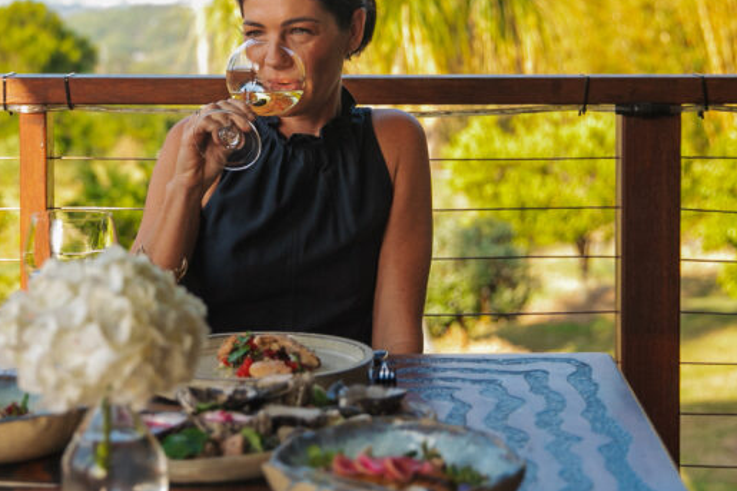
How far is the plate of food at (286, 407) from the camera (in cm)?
124.6
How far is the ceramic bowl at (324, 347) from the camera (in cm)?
152.8
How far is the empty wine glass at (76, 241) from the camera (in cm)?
129.0
